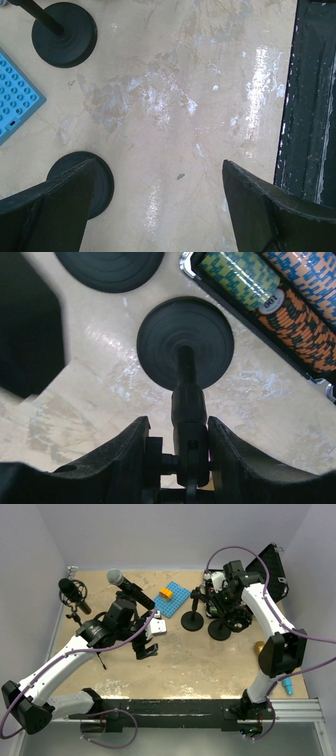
**If the hand keeps moving straight where it points, how far until the fingertips are level with the black stand at (x=188, y=405)?**
About 1.7 cm, forward only.

